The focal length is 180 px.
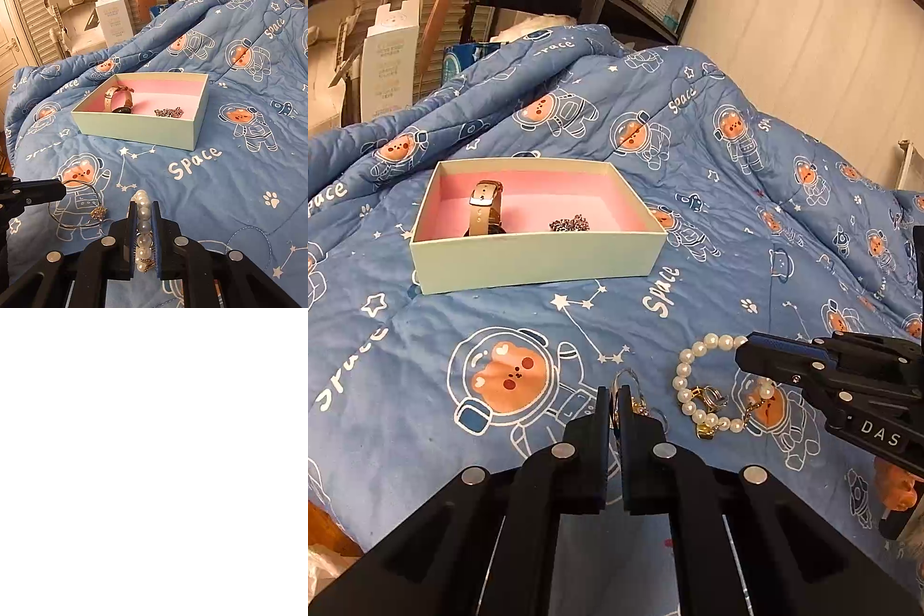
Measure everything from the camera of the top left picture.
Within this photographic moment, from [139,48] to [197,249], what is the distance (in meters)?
0.447

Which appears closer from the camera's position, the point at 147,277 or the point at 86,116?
the point at 147,277

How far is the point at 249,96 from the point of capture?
1.000 ft

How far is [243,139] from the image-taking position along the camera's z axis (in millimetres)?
230

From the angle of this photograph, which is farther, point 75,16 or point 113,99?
point 75,16

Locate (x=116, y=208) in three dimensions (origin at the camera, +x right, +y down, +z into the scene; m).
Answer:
(-0.041, 0.060, 0.187)

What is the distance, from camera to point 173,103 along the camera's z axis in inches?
12.59

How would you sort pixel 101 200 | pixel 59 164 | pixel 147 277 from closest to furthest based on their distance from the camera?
pixel 147 277 < pixel 101 200 < pixel 59 164

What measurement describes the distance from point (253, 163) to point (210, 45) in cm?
27.3

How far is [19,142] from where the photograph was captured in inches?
13.95

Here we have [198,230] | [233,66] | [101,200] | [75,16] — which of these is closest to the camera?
[198,230]

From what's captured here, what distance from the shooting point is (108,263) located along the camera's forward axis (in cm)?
6.6

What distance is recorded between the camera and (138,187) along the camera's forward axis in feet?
0.666

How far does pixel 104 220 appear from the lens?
0.582 feet

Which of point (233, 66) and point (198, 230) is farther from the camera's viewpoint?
point (233, 66)

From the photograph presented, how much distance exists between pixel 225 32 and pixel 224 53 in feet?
0.161

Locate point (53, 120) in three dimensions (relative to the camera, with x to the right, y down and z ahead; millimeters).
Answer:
(-215, -73, 335)

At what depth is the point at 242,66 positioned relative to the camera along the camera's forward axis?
31.2 cm

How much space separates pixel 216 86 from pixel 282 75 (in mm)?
155

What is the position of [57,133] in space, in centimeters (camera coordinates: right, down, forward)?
(-18.6, -4.1, 30.7)

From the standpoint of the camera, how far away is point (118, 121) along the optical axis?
24.1cm

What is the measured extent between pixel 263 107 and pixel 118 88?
10.20 inches

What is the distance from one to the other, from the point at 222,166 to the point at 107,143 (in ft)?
0.544
